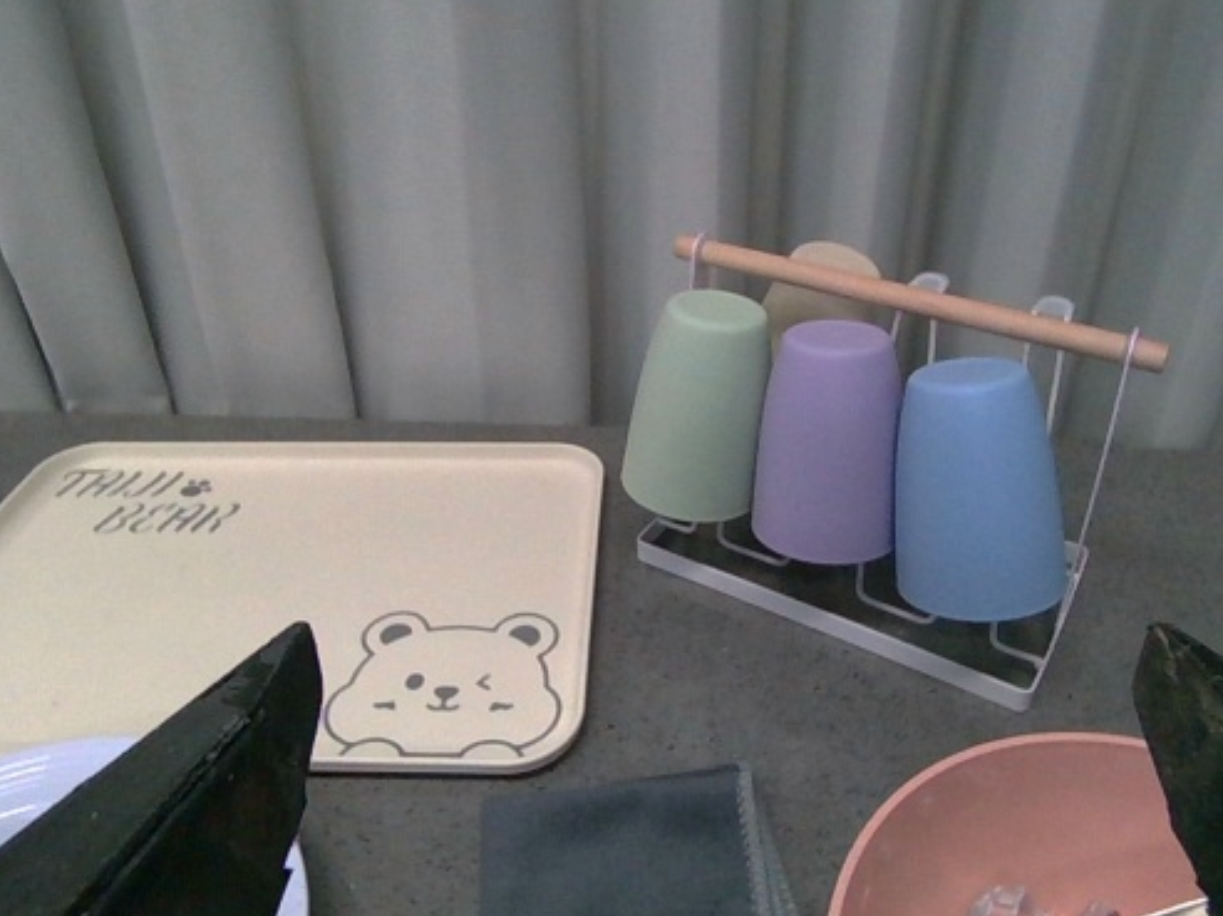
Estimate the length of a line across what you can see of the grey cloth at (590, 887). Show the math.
Physical span ≈ 11.9 cm
Opposite edges: (482, 887), (787, 887)
Span in the image = 787 - 482 = 305 px
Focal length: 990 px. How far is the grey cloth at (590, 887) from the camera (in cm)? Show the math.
Distance = focal length × physical span / span in the image = 990 × 11.9 / 305 = 38.6 cm
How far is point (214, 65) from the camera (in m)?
0.588
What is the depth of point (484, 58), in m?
0.589
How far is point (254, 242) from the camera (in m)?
0.650
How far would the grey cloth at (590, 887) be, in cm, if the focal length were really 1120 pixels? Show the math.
Distance = focal length × physical span / span in the image = 1120 × 11.9 / 305 = 43.7 cm
